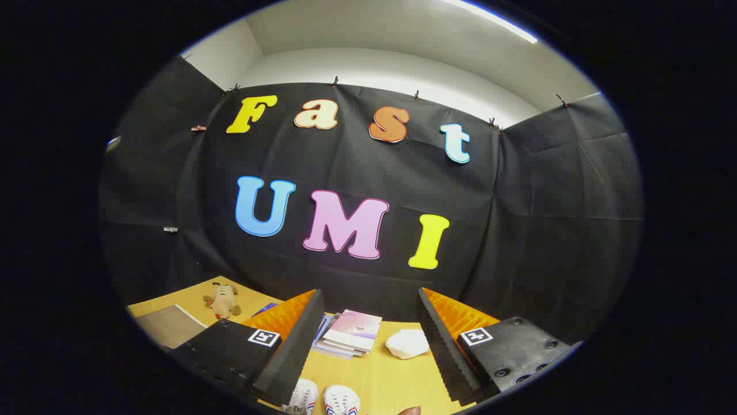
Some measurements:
range to the surface at (x=334, y=266) = 83.2 centimetres
depth of the surface at (x=344, y=262) = 83.8 centimetres
the surface at (x=502, y=228) / the surface at (x=316, y=282) distance = 103.0 centimetres
the surface at (x=502, y=228) distance from lens = 87.7 centimetres
3D distance between the surface at (x=516, y=229) and the surface at (x=344, y=262) = 91.3 centimetres
camera range to the surface at (x=469, y=195) = 92.3 centimetres
viewer distance to the surface at (x=516, y=229) = 80.4 centimetres
camera-to-surface at (x=316, y=282) distance = 82.0 centimetres
